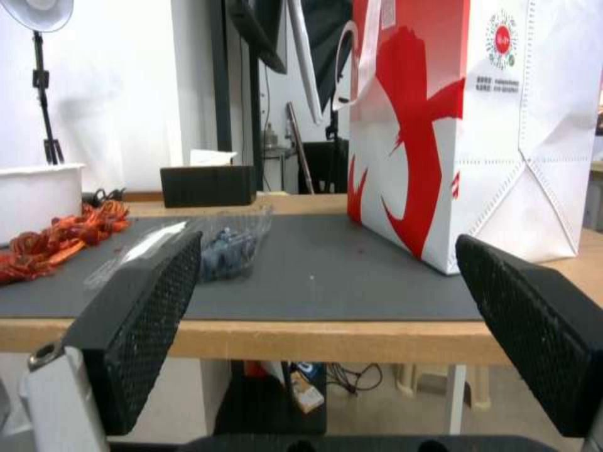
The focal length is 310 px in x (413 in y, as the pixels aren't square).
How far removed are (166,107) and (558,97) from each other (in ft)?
2.893

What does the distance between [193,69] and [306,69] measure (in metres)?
0.519

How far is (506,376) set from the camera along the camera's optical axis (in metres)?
1.447

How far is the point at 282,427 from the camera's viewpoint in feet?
3.758

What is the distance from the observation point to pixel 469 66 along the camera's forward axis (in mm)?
308

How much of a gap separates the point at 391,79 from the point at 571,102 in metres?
0.200

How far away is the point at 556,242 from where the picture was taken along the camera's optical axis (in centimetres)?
36.9

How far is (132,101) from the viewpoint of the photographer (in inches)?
35.19

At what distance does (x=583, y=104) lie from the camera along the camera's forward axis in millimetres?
346

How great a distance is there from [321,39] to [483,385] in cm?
132.0

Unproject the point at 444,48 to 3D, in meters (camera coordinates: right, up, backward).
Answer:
(0.151, 0.144, -0.319)

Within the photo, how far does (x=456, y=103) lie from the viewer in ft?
1.025

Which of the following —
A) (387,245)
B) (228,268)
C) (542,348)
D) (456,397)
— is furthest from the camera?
(456,397)

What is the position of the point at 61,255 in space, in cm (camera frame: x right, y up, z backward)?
(-33.6, -2.7, -42.3)

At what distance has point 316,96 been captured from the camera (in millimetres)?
1342

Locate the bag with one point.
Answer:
[465,126]

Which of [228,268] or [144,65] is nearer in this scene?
[228,268]

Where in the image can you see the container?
(220, 241)

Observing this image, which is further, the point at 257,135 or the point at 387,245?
the point at 257,135
